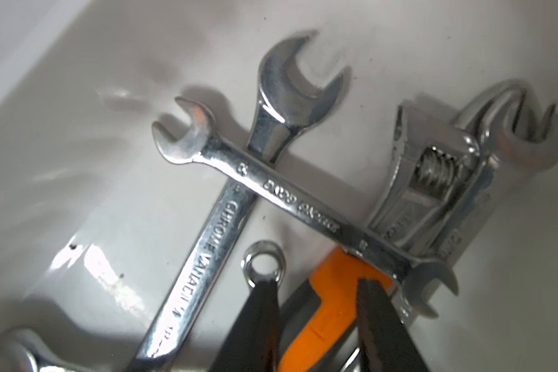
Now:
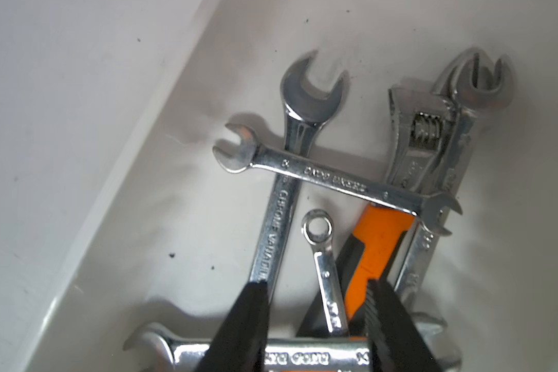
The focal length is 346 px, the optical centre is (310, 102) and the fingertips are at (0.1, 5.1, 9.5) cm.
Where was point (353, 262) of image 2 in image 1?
[302, 319]
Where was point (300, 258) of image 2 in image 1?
[235, 294]
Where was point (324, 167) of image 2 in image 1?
[292, 186]
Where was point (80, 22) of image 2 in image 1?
out of view
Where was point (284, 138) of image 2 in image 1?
[250, 134]
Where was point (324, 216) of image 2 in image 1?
[275, 253]
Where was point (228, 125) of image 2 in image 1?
[179, 99]
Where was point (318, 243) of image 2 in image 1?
[259, 285]
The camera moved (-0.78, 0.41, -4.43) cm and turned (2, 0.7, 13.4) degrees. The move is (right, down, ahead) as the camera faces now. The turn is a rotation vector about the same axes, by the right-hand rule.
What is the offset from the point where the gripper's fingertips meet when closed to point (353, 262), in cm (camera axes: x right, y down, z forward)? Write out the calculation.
Match in image 1: (302, 319)
Lens distortion: small
Without the rotation = (302, 319) rotated by (-2, -0.7, -13.4) degrees = (351, 332)
Shift in y = 332 - 262 = 70 px
Pixels from centre = 332 - 102 = 230 px
Depth = (focal length · move down - pixels from centre · move ahead) / shift = (346 · 0.41 - 230 · (-4.43)) / 70 = (141.86 - (-1018.9)) / 70 = 1160.76 / 70 = 16.6 cm
Right of the camera ≈ 2.1 cm
Down from the camera ≈ 7.2 cm
Offset = (right, down, depth) - fingertips = (2.1, 7.2, 16.6) - (0.1, 5.1, 9.5) = (2.0, 2.1, 7.1) cm
Would closing now pinch that exact spot? no
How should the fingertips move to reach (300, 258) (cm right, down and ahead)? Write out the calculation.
Match in image 1: (235, 294)
Lens distortion: small
Without the rotation = (235, 294) rotated by (-2, -0.7, -13.4) degrees = (278, 323)
Shift in y = 323 - 258 = 65 px
Pixels from centre = 323 - 102 = 221 px
Depth = (focal length · move down - pixels from centre · move ahead) / shift = (346 · 0.41 - 221 · (-4.43)) / 65 = (141.86 - (-979.03)) / 65 = 1120.89 / 65 = 17.2 cm
Right of the camera ≈ -0.5 cm
Down from the camera ≈ 7.2 cm
Offset = (right, down, depth) - fingertips = (-0.5, 7.2, 17.2) - (0.1, 5.1, 9.5) = (-0.6, 2.1, 7.7) cm
Would closing now pinch that exact spot? no
